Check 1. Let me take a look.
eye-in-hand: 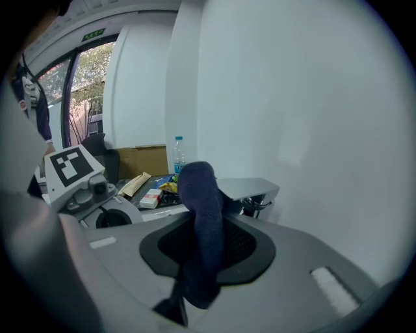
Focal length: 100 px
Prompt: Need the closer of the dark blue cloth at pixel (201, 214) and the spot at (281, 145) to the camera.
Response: the dark blue cloth at pixel (201, 214)

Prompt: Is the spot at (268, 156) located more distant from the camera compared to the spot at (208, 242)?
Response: yes

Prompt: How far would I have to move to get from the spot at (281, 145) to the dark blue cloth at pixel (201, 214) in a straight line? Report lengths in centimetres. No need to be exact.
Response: 17 centimetres

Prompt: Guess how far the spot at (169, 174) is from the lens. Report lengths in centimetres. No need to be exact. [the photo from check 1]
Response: 53 centimetres

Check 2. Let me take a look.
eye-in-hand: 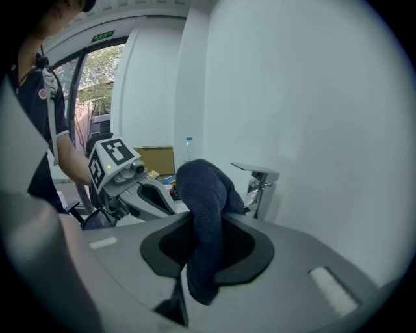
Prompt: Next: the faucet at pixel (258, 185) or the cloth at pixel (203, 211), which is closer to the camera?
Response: the cloth

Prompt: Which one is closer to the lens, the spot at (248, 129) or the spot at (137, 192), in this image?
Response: the spot at (137, 192)

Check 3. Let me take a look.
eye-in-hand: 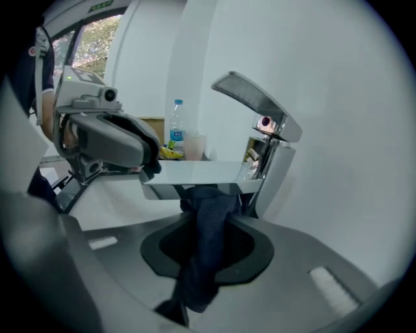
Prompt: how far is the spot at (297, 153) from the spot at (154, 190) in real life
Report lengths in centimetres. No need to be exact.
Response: 18 centimetres

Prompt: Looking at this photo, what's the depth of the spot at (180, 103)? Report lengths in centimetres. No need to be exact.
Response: 33 centimetres

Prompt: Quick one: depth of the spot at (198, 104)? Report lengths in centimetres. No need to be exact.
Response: 51 centimetres

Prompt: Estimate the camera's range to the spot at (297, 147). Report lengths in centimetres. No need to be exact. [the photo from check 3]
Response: 12 centimetres

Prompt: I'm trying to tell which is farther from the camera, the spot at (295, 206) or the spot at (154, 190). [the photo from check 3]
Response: the spot at (295, 206)

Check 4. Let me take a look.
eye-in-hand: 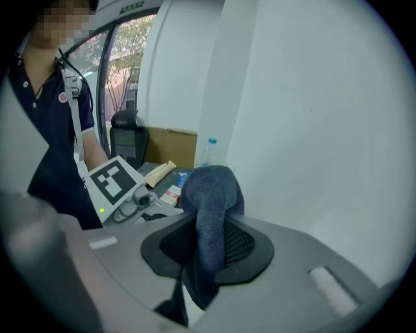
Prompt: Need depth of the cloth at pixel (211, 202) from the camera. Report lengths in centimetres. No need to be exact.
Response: 9 centimetres

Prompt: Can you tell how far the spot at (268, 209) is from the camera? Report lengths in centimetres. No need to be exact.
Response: 21 centimetres

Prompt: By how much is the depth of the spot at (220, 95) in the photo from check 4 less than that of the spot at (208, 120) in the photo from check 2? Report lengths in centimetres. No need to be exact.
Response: 13 centimetres

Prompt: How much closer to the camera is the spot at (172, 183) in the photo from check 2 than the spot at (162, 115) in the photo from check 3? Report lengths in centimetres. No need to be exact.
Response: 33 centimetres

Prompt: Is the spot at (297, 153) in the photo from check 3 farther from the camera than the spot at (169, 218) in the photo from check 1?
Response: yes

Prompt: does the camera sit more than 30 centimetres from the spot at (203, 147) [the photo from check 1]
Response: yes

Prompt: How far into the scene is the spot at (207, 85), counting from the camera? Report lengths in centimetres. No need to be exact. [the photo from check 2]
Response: 55 centimetres

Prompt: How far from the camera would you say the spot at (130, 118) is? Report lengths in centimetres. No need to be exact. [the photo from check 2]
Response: 70 centimetres

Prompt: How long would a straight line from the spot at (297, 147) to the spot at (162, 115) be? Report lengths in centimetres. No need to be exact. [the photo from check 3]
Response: 88 centimetres

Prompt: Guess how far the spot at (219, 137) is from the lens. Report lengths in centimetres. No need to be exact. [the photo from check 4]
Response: 55 centimetres

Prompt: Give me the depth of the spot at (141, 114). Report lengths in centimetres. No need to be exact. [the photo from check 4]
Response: 74 centimetres

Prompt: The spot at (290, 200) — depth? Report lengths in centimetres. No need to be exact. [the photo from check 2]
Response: 17 centimetres

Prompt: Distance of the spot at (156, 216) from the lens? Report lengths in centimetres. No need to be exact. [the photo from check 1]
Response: 27 centimetres

